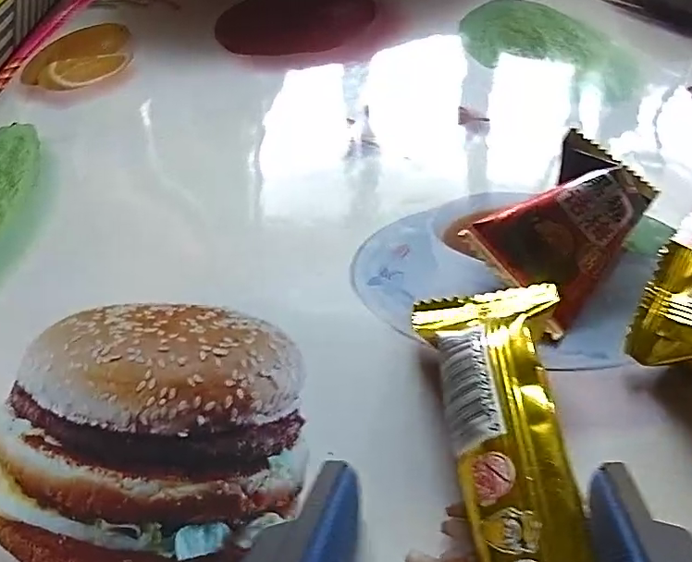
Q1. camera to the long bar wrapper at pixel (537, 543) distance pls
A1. 10.0 cm

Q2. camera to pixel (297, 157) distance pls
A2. 20.0 cm

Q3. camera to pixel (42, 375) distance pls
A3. 14.9 cm

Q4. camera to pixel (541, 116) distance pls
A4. 21.1 cm

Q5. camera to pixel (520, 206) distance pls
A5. 15.5 cm

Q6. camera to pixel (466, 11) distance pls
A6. 27.2 cm

